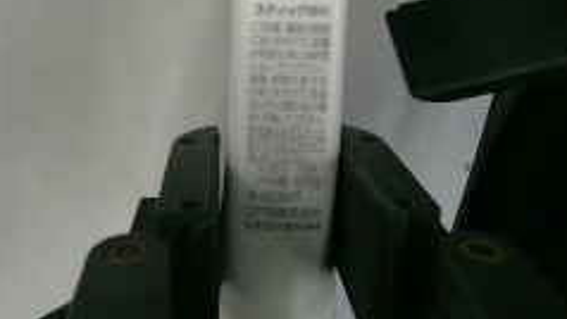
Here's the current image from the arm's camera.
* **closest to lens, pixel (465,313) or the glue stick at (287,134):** pixel (465,313)
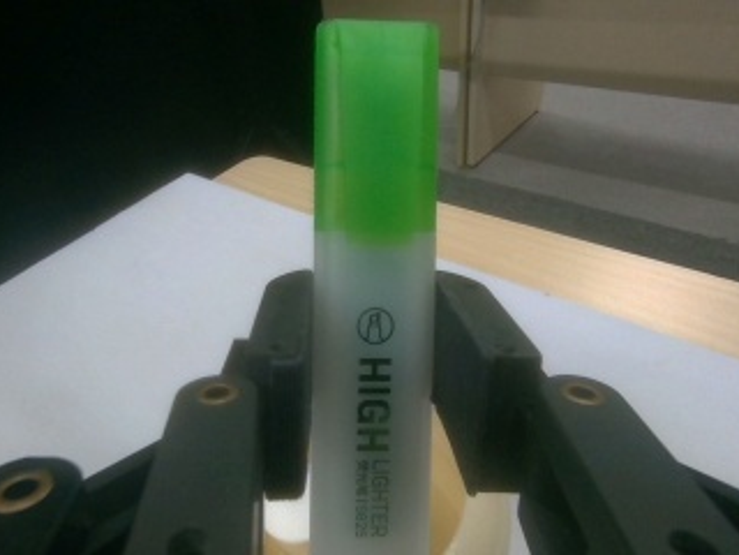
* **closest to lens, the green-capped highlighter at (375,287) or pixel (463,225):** the green-capped highlighter at (375,287)
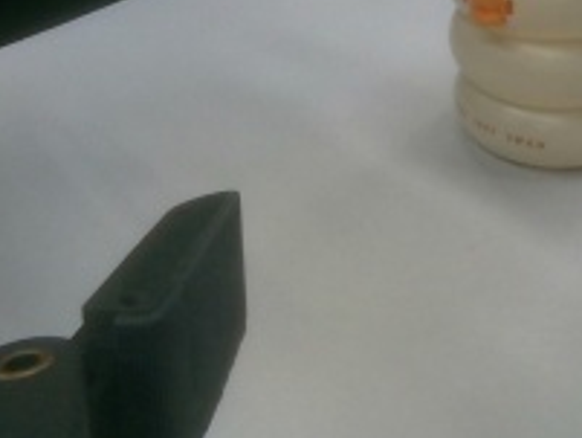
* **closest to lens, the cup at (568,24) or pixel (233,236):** pixel (233,236)
